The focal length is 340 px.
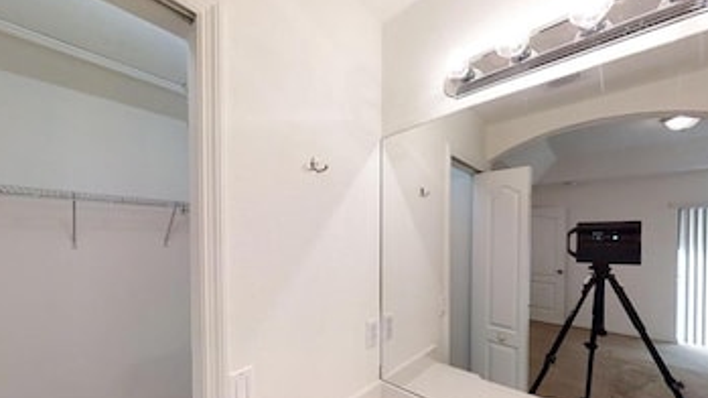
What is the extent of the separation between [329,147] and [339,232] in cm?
28

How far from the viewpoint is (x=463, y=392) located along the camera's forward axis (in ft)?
3.52

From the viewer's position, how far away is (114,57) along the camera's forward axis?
5.53 feet

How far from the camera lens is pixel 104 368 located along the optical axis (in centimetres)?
184

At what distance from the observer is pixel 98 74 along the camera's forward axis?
1797 mm

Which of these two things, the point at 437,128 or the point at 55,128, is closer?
the point at 437,128

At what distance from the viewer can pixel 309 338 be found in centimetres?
98

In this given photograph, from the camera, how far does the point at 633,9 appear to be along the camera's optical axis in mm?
867

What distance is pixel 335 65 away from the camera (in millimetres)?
1179

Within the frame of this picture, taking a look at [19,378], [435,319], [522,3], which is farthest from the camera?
[19,378]

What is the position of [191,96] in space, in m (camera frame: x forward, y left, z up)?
(0.82, 0.39, 0.22)

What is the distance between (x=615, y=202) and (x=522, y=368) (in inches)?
21.3

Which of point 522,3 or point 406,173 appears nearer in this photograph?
point 522,3

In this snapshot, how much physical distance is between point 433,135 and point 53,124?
2.00 meters

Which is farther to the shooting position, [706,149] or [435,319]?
[435,319]

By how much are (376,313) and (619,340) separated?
714 millimetres

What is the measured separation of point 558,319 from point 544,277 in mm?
129

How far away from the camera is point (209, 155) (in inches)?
30.7

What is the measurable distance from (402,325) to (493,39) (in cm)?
99

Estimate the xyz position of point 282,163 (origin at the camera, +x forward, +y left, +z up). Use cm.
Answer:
(95, 21, 8)

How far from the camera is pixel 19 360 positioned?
1.57 m

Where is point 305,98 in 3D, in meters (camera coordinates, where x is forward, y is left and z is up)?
(1.04, 0.16, 0.27)

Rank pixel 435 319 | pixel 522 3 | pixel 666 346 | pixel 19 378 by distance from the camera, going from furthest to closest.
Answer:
pixel 19 378, pixel 435 319, pixel 522 3, pixel 666 346
